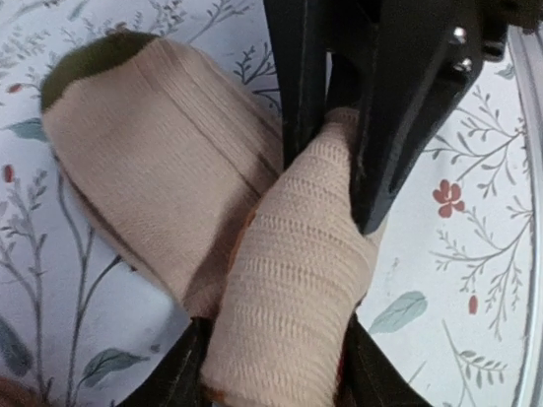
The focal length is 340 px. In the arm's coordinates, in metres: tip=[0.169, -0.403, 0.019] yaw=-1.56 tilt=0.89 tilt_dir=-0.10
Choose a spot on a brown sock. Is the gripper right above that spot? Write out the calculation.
Brown sock: at (169, 153)
Going straight down, the gripper lands at: (275, 335)
Offset right in the image ≈ -0.038 m
Offset up in the image ≈ 0.060 m
Image right, in the arm's axes = (cos(yaw), sin(yaw)) = (cos(-1.56), sin(-1.56)) = (0.011, -1.000)
Image up, in the arm's axes = (-sin(yaw), cos(yaw)) = (1.000, 0.011)
Move = offset right × image right + offset up × image up = -0.038 × (0.011, -1.000) + 0.060 × (1.000, 0.011) = (0.060, 0.039) m
Target = tip + move = (0.169, -0.403) + (0.060, 0.039) = (0.229, -0.364) m
Length of the move = √(0.060² + 0.039²) = 0.072 m
Lined up (within 0.02 m)? 0.072 ≥ 0.02, so no
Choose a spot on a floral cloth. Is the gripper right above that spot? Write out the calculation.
Floral cloth: at (61, 318)
Going straight down, the gripper lands at: (275, 335)
Offset right in the image ≈ -0.077 m
Offset up in the image ≈ -0.002 m
Image right, in the arm's axes = (cos(yaw), sin(yaw)) = (cos(-1.56), sin(-1.56)) = (0.011, -1.000)
Image up, in the arm's axes = (-sin(yaw), cos(yaw)) = (1.000, 0.011)
Move = offset right × image right + offset up × image up = -0.077 × (0.011, -1.000) + (-0.002) × (1.000, 0.011) = (-0.003, 0.077) m
Target = tip + move = (0.169, -0.403) + (-0.003, 0.077) = (0.166, -0.326) m
Length of the move = √((-0.003)² + 0.077²) = 0.077 m
Lined up (within 0.02 m)? 0.077 ≥ 0.02, so no
